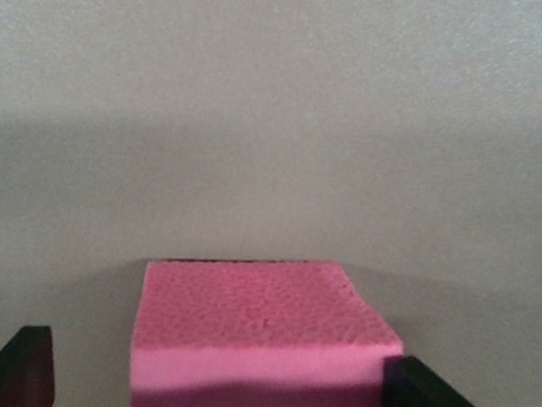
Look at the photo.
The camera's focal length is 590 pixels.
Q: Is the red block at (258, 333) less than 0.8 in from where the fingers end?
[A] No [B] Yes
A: [A] No
